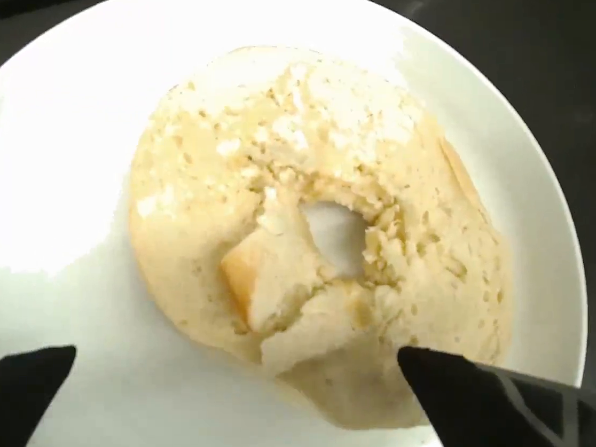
### width of the bagel @ (271, 132)? A rough figure will do.
~11 centimeters.

### Find the depth of the bagel @ (271, 132). A rough figure will do.
~14 centimeters.

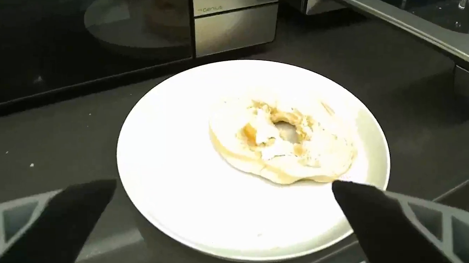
### Find the depth of the white plate @ (228, 213). A rough figure will do.
~21 centimeters.

